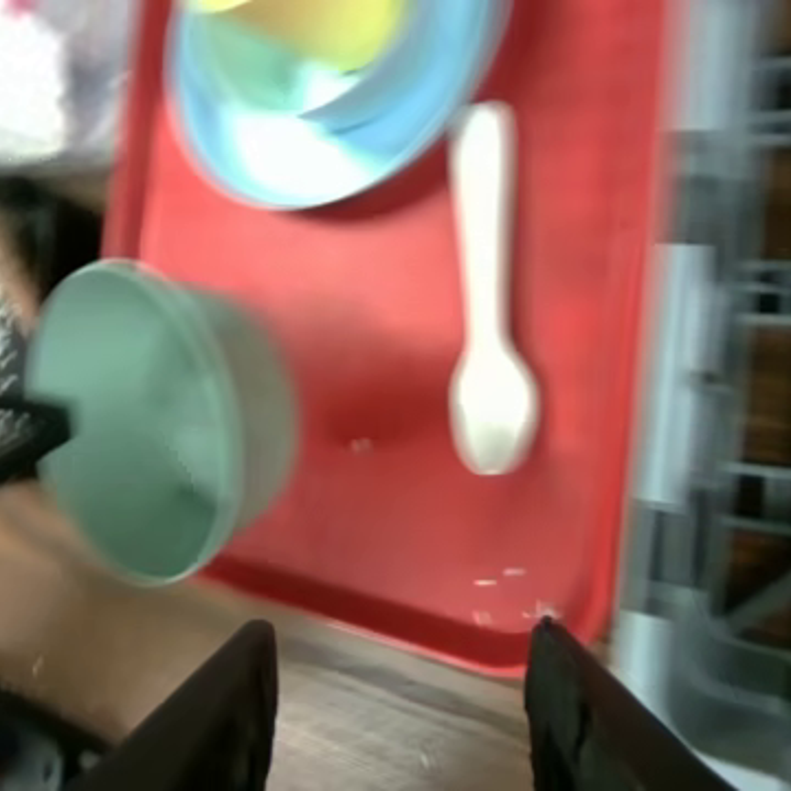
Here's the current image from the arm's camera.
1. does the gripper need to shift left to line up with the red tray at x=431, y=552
no
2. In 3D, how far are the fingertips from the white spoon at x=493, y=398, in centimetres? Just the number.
20.7
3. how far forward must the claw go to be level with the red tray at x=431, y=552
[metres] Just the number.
0.186
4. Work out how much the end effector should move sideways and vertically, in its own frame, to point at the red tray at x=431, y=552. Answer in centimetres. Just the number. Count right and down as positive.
(1.2, 12.4)
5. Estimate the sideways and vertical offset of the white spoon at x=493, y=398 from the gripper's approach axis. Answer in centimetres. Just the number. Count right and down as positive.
(3.6, 5.4)
